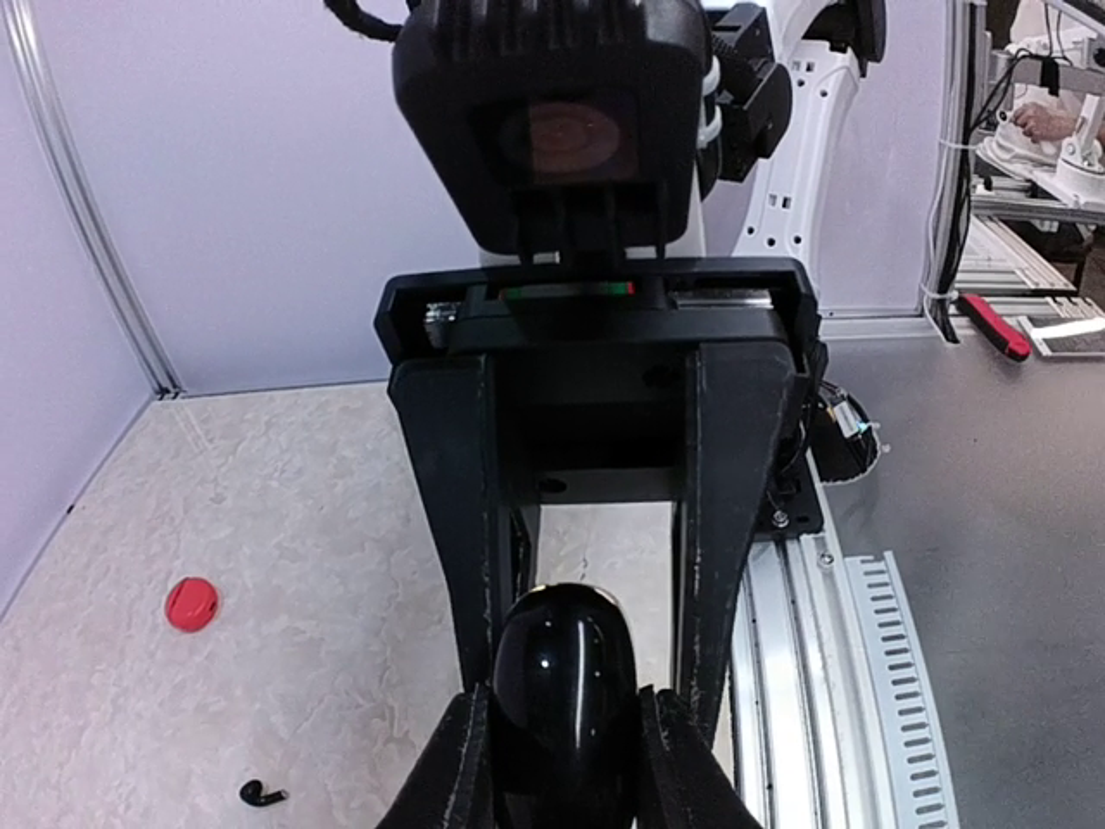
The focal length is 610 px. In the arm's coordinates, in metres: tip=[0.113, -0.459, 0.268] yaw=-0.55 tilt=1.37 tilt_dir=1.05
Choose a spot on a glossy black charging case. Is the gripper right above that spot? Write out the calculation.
Glossy black charging case: pixel (561, 683)
Spot straight below the gripper: (561, 717)
Gap right in the picture ≈ 0.003 m
Gap up in the picture ≈ -0.005 m (measured in the arm's xy plane; from this camera angle, the point appears above the landing spot)
Picture right, in the arm's axes = (cos(yaw), sin(yaw)) = (cos(-0.55), sin(-0.55)) = (0.853, -0.523)
Picture up, in the arm's axes = (-sin(yaw), cos(yaw)) = (0.523, 0.853)
Move = gap right · picture right + gap up · picture up = 0.003 · (0.853, -0.523) + (-0.005) · (0.523, 0.853) = (0.000, -0.006) m
Goal = tip + move = (0.113, -0.459) + (0.000, -0.006) = (0.113, -0.465) m
Length of the move = √(0.000² + (-0.006)²) = 0.006 m
Lined up (within 0.02 m)? 0.006 < 0.02, so yes
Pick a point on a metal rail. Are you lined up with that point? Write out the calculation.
Metal rail: pixel (829, 693)
Spot straight below the gripper: (561, 717)
Gap right in the picture ≈ 0.131 m
Gap up in the picture ≈ 0.105 m
Picture right, in the arm's axes = (cos(yaw), sin(yaw)) = (cos(-0.55), sin(-0.55)) = (0.853, -0.523)
Picture up, in the arm's axes = (-sin(yaw), cos(yaw)) = (0.523, 0.853)
Move = gap right · picture right + gap up · picture up = 0.131 · (0.853, -0.523) + 0.105 · (0.523, 0.853) = (0.167, 0.021) m
Goal = tip + move = (0.113, -0.459) + (0.167, 0.021) = (0.280, -0.438) m
Length of the move = √(0.167² + 0.021²) = 0.168 m
Lined up (within 0.02 m)? 0.168 ≥ 0.02, so no
